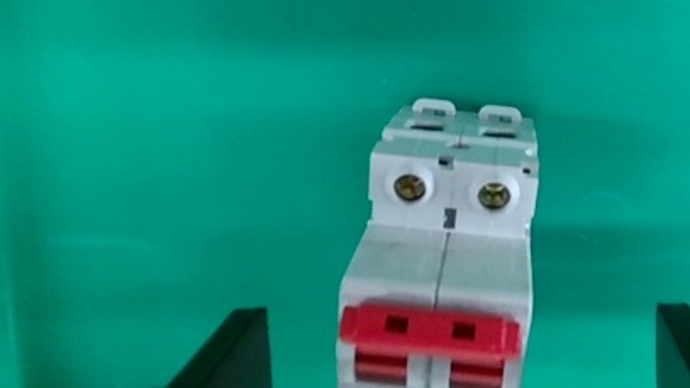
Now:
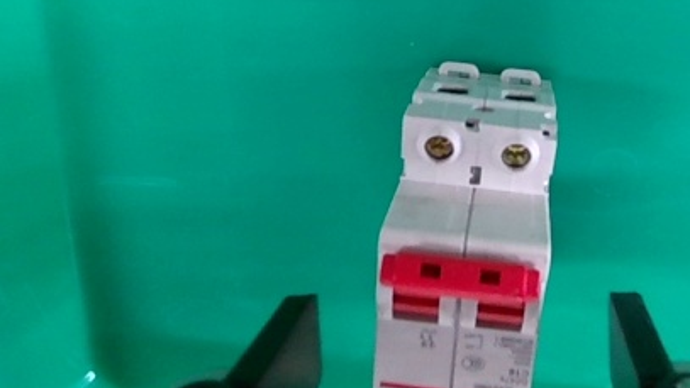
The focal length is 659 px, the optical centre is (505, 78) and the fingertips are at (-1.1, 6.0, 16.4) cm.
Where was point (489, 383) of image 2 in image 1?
out of view
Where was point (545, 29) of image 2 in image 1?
[526, 66]
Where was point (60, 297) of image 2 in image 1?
out of view
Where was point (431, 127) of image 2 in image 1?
[401, 165]
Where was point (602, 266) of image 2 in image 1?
[590, 322]
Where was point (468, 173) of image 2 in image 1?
[442, 216]
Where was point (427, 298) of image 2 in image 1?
[394, 357]
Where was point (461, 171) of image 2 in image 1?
[435, 214]
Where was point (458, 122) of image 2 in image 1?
[431, 160]
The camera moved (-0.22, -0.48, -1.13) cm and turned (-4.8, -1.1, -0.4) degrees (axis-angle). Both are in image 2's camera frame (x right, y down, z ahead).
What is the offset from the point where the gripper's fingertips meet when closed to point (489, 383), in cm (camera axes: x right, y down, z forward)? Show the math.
Same point in image 1: out of view, so can't triangulate
Estimated depth ≈ 14.5 cm
Right of the camera = (x − centre x) × depth ÷ focal length = (489 − 505) × 14.5 ÷ 659 = -0.4 cm
Down from the camera = (y − centre y) × depth ÷ focal length = (383 − 78) × 14.5 ÷ 659 = 6.7 cm
From the fingertips = (right, down, depth) − fingertips = (-0.4, 6.7, 14.5) − (-1.1, 6.0, 16.4) = (0.7, 0.7, -1.9) cm
Would closing now pinch that exact spot? yes
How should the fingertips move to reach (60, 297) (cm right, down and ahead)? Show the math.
Same point in image 1: out of view, so can't triangulate
Estimated depth ≈ 21.2 cm
Right of the camera ≈ -14.5 cm
Down from the camera ≈ 7.1 cm
From the fingertips = (right, down, depth) − fingertips = (-14.5, 7.1, 21.2) − (-1.1, 6.0, 16.4) = (-13.4, 1.1, 4.8) cm
Would closing now pinch that exact spot? no
